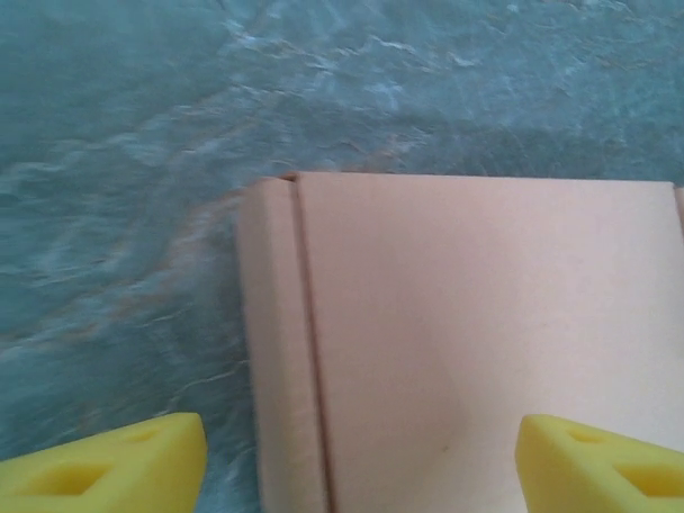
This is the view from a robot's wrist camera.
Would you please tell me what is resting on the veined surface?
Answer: A pale cardboard box is resting on the veined surface.
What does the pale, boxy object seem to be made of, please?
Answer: Cardboard
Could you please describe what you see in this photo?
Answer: A plain, pale pinkish-tan cardboard box lies on a blue-green surface with lighter and brownish veins, like marble. Two yellow gripper fingers with openings in them show at the bottom left and bottom right. The view is slightly blurry and looks down from close above.
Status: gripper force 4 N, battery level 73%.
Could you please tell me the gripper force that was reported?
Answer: The reported gripper force is 4 N.
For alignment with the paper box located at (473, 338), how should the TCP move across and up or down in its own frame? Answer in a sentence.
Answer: Aligning the claw with the paper box located at (473, 338) in the tool frame takes 1.1 inches right and 0.4 inches up.
